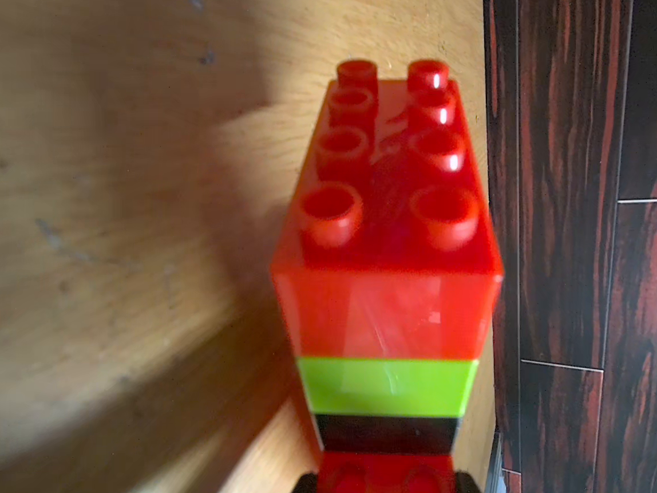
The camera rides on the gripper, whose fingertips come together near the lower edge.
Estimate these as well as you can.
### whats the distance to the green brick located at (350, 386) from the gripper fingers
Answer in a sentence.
Distance from the claw tips to the green brick located at (350, 386) is estimated at 4 cm.

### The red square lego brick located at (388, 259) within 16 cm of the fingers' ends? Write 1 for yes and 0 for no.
1

